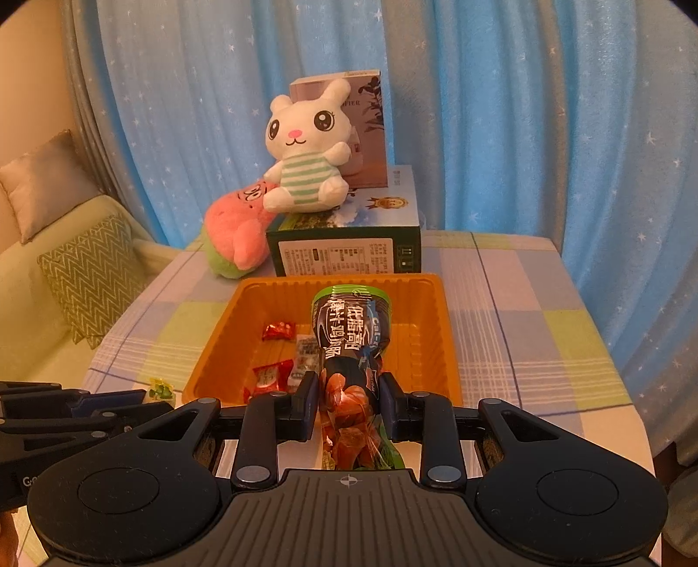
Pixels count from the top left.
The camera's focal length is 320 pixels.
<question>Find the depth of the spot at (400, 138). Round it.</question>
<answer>22 in</answer>
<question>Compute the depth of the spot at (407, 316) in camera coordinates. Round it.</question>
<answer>17 in</answer>
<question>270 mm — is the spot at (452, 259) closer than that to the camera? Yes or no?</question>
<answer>no</answer>
